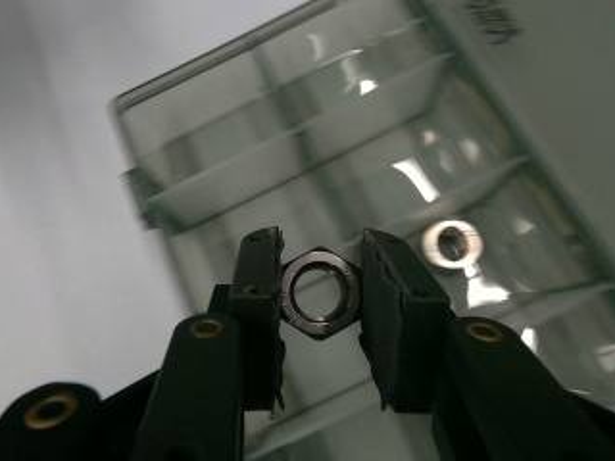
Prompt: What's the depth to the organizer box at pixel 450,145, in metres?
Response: 0.194 m, roughly.

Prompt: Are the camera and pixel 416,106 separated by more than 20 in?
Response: No.

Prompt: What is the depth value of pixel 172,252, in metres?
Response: Estimated at 0.193 m.

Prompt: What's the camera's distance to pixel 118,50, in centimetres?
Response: Somewhere near 22.4 cm.

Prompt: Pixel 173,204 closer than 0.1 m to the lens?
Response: No.

